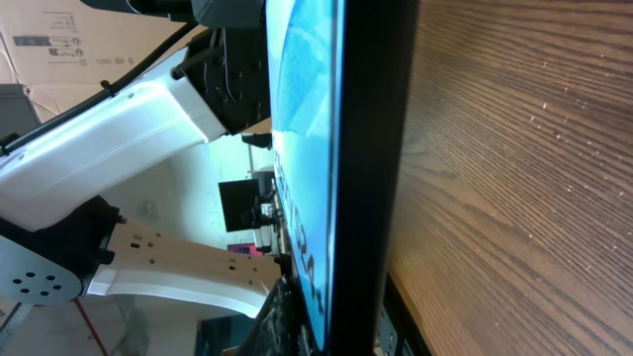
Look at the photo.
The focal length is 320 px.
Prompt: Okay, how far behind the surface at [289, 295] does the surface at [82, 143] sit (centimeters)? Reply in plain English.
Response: My estimate is 14.2 centimeters.

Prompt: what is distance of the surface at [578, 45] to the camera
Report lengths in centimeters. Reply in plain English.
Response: About 15.7 centimeters.

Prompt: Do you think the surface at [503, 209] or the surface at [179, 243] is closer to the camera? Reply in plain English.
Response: The surface at [503, 209], it seems.

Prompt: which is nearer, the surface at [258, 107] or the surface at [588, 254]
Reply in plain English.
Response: Pretty sure it's the surface at [588, 254].

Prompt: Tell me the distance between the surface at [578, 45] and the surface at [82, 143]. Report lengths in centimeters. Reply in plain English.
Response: That's roughly 30.3 centimeters.

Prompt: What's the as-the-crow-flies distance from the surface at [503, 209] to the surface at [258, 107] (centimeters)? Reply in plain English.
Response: It comes to 18.0 centimeters.

